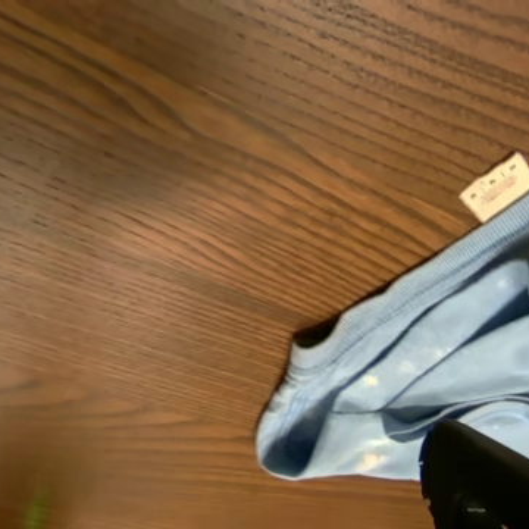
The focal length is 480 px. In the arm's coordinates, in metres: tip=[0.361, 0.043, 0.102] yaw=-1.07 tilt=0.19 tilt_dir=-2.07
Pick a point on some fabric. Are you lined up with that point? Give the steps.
Fabric: pixel (510, 343)
Where the gripper would land: (169, 188)
Error right in the picture ≈ 0.167 m
Error up in the picture ≈ -0.085 m
Picture right, in the arm's axes = (cos(yaw), sin(yaw)) = (cos(-1.07), sin(-1.07)) = (0.480, -0.877)
Picture up, in the arm's axes = (-sin(yaw), cos(yaw)) = (0.877, 0.480)
Move = error right · picture right + error up · picture up = 0.167 · (0.480, -0.877) + (-0.085) · (0.877, 0.480) = (0.006, -0.187) m
Target = tip + move = (0.361, 0.043) + (0.006, -0.187) = (0.367, -0.144) m
Distance to move = √(0.006² + (-0.187)²) = 0.187 m
Lined up (within 0.02 m)? 0.187 ≥ 0.02, so no
